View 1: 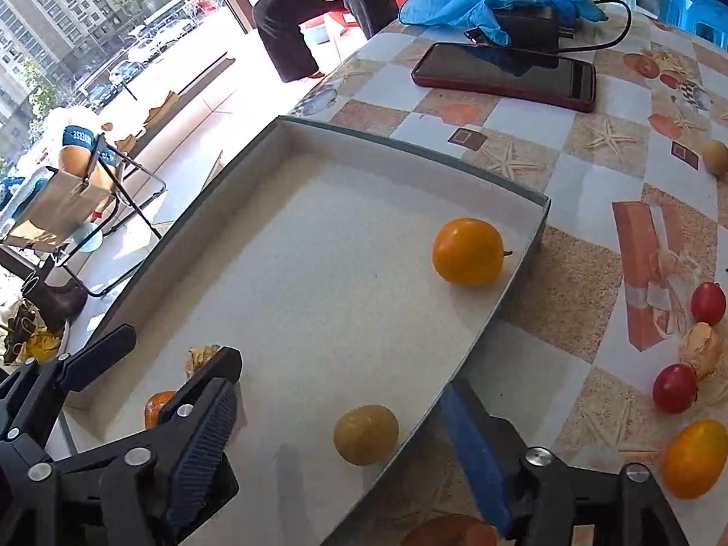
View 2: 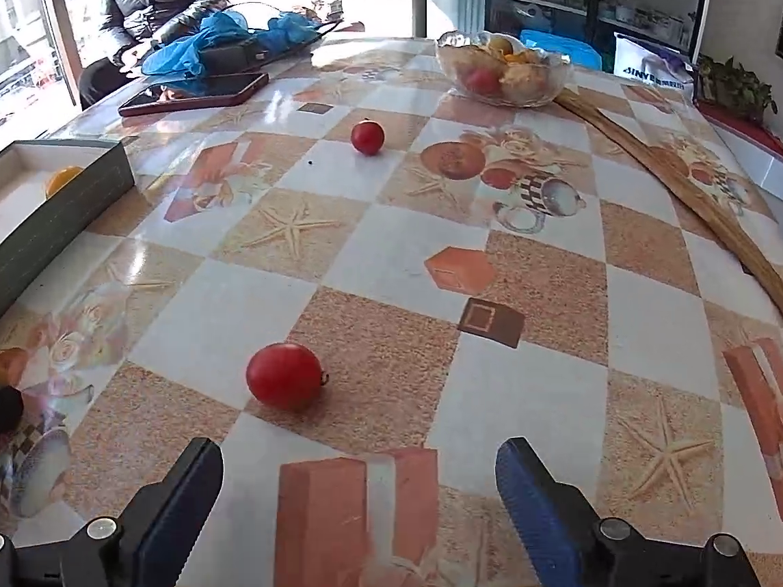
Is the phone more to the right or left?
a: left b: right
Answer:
a
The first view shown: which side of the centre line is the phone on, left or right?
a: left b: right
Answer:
b
